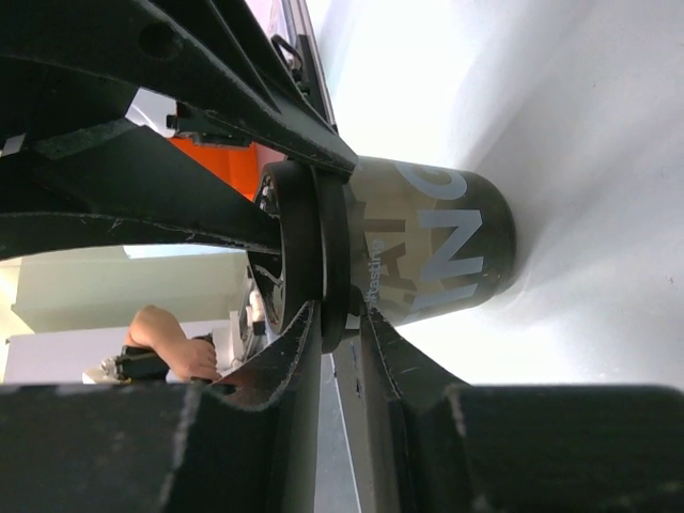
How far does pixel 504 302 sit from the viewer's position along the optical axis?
19.4 centimetres

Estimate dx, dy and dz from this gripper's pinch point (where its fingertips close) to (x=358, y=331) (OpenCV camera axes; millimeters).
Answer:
(6, 10, 8)

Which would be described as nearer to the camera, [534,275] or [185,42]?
[185,42]

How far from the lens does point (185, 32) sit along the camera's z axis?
93 millimetres

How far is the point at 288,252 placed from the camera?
0.142 meters

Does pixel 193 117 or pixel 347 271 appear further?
pixel 193 117

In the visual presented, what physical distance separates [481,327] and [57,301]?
2.345 m

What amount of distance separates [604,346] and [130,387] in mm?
159

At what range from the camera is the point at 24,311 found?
198.4 cm

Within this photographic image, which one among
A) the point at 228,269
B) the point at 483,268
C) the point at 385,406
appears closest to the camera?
the point at 385,406

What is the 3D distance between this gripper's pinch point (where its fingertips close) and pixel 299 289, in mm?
17

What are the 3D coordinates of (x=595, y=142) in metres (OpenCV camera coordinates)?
(0.089, -0.041, 0.148)

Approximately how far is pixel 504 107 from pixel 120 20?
16.0 centimetres

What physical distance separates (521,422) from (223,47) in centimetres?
12.7

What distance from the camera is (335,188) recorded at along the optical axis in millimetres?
141

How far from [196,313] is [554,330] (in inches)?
91.84

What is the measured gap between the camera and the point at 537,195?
17.4 cm

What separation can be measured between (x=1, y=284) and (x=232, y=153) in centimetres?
176.4

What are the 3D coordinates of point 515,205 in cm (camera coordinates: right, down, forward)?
(7.5, -2.4, 18.5)

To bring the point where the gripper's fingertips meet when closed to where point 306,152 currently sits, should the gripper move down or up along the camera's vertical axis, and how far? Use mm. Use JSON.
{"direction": "up", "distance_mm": 51}

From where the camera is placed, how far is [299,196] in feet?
0.472

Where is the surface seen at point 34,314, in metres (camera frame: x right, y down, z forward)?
(-1.515, 0.270, 2.006)

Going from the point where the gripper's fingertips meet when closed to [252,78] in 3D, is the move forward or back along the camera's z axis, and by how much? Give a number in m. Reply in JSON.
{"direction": "back", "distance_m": 0.024}

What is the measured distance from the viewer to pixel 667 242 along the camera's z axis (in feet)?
0.414

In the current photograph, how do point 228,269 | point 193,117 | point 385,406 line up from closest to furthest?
1. point 385,406
2. point 193,117
3. point 228,269

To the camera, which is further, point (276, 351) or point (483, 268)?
point (483, 268)

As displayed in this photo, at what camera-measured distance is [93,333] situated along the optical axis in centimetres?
197.0
